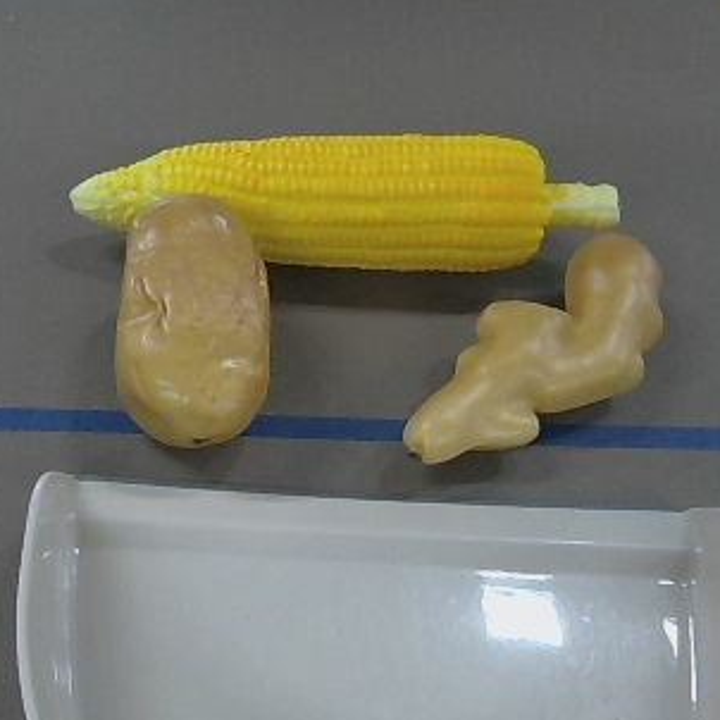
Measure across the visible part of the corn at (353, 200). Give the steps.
Physical size ≈ 21.1 cm
Endpoints: (72, 193), (618, 207)
Apparent size = √((618 − 72)² + (207 − 193)²) = 546 px
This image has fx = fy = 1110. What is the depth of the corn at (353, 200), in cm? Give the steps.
Distance from the camera = focal length × physical size / apparent size = 1110 × 21.1 / 546 = 42.9 cm
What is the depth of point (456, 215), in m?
0.414
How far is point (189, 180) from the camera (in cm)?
41.4
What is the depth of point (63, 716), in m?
0.340
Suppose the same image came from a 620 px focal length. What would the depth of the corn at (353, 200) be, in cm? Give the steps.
Distance from the camera = focal length × physical size / apparent size = 620 × 21.1 / 546 = 24.0 cm
